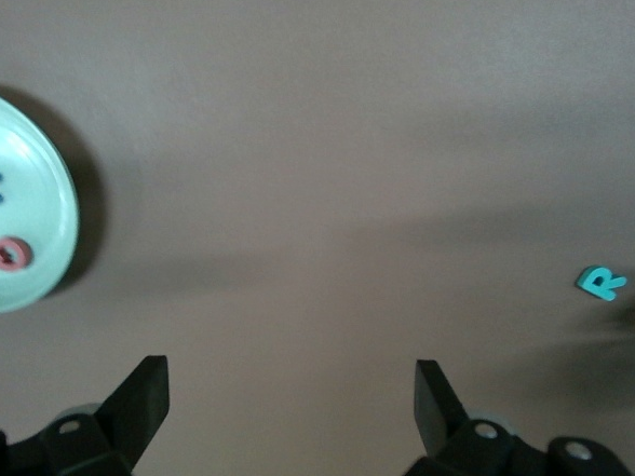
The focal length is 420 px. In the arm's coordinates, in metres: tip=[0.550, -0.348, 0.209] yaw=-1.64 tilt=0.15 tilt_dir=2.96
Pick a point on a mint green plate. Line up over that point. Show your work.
Mint green plate: pixel (38, 211)
Where the gripper would land: (310, 235)
Gap right in the picture ≈ -0.239 m
Gap up in the picture ≈ 0.029 m
Picture right, in the arm's axes = (cos(yaw), sin(yaw)) = (cos(-1.64), sin(-1.64)) = (-0.069, -0.998)
Picture up, in the arm's axes = (-sin(yaw), cos(yaw)) = (0.998, -0.069)
Move = gap right · picture right + gap up · picture up = -0.239 · (-0.069, -0.998) + 0.029 · (0.998, -0.069) = (0.045, 0.237) m
Goal = tip + move = (0.550, -0.348) + (0.045, 0.237) = (0.595, -0.111) m
Length of the move = √(0.045² + 0.237²) = 0.241 m
Lined up to begin with (within 0.02 m)? 0.241 ≥ 0.02, so no
